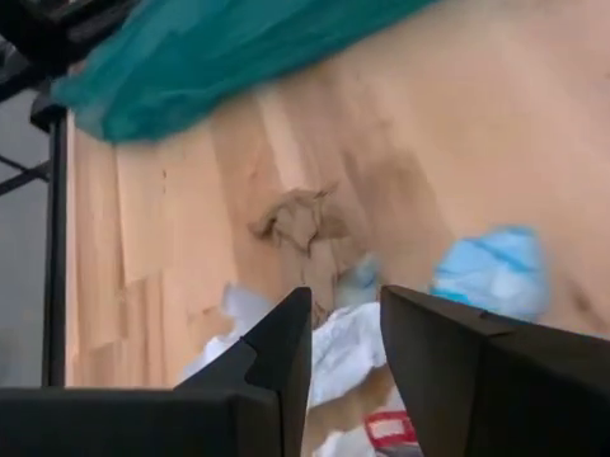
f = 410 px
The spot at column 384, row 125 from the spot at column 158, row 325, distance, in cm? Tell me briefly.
About 20.6 centimetres apart.
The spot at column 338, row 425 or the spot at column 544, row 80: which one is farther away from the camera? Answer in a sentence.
The spot at column 544, row 80 is further away.
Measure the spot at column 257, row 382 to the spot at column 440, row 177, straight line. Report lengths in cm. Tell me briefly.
About 22.2 centimetres apart.
